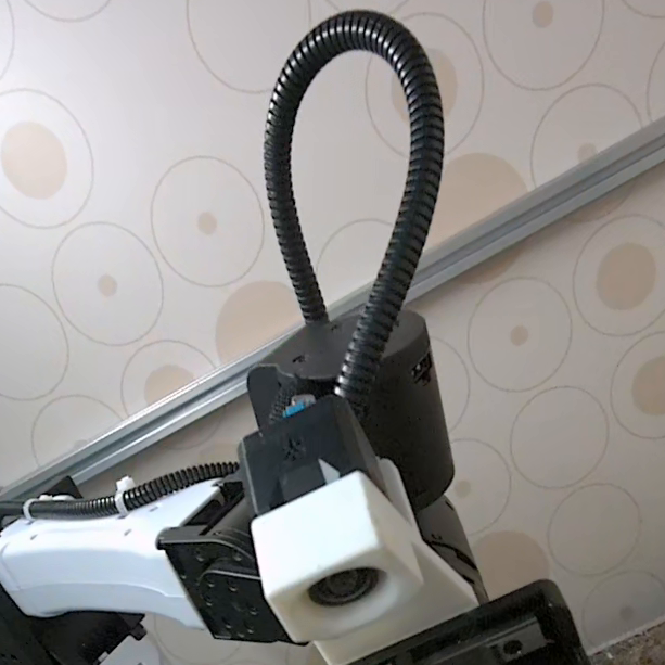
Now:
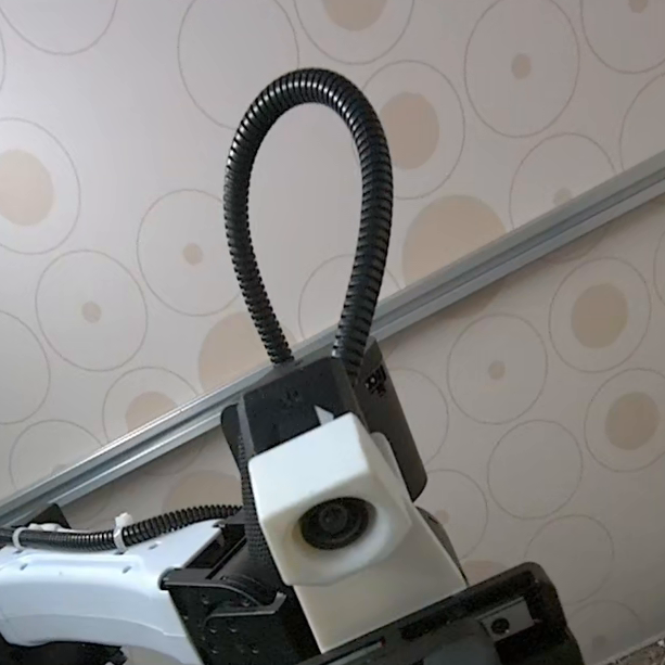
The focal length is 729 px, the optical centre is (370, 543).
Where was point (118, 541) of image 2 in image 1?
[120, 506]
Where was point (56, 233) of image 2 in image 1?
[70, 206]
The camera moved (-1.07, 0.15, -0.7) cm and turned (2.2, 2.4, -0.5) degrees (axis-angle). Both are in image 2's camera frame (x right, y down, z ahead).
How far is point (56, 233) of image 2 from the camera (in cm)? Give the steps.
Match in image 1: (70, 206)
Lens distortion: small, but non-square pixels can throw off triangulation
Depth ~ 67.5 cm
